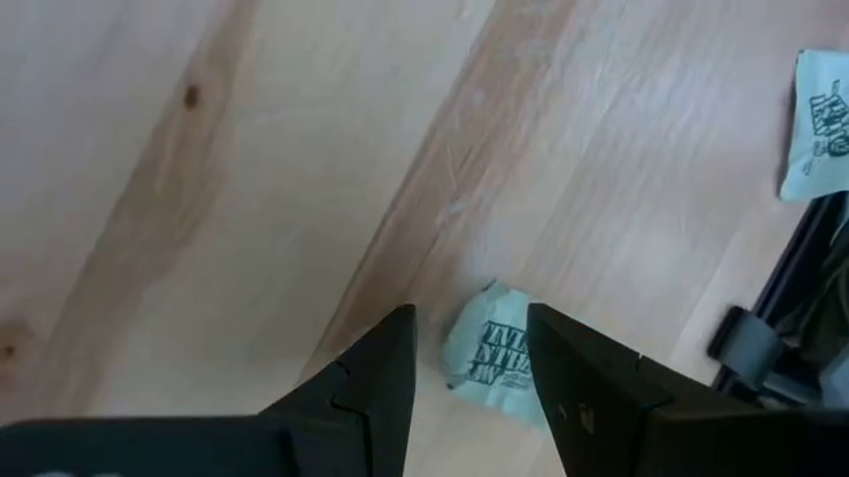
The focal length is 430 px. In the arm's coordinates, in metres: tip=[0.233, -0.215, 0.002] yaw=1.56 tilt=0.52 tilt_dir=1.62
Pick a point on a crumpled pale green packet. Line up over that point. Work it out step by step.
Crumpled pale green packet: at (494, 358)
Spot straight below the gripper: (448, 303)
Gap right in the picture ≈ 0.012 m
Gap up in the picture ≈ -0.017 m
Picture right, in the arm's axes = (cos(yaw), sin(yaw)) = (cos(1.56), sin(1.56)) = (0.011, 1.000)
Picture up, in the arm's axes = (-sin(yaw), cos(yaw)) = (-1.000, 0.011)
Move = gap right * picture right + gap up * picture up = 0.012 * (0.011, 1.000) + (-0.017) * (-1.000, 0.011) = (0.017, 0.012) m
Target = tip + move = (0.233, -0.215) + (0.017, 0.012) = (0.250, -0.203) m
Distance to move = sqrt(0.017^2 + 0.012^2) = 0.021 m
Already lined up (within 0.02 m)? 0.021 >= 0.02, so no
